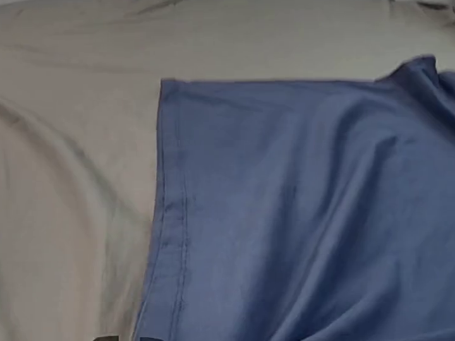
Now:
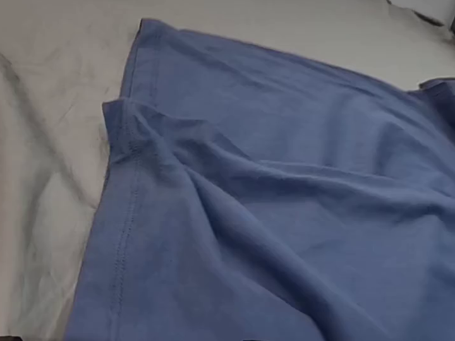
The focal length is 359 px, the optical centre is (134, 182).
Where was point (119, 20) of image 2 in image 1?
[148, 88]
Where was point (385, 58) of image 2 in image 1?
[377, 65]
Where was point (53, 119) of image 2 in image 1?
[113, 180]
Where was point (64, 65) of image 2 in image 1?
[113, 139]
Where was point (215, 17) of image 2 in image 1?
[222, 70]
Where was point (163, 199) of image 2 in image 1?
[187, 219]
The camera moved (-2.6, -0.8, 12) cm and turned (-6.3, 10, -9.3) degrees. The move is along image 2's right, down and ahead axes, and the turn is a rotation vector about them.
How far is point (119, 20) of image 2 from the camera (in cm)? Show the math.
Match in image 1: (148, 88)
Lens distortion: too large to triangulate
Estimated depth ≈ 37.3 cm
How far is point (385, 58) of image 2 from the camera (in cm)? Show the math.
Match in image 1: (377, 65)
Lens distortion: too large to triangulate
Estimated depth ≈ 46.5 cm
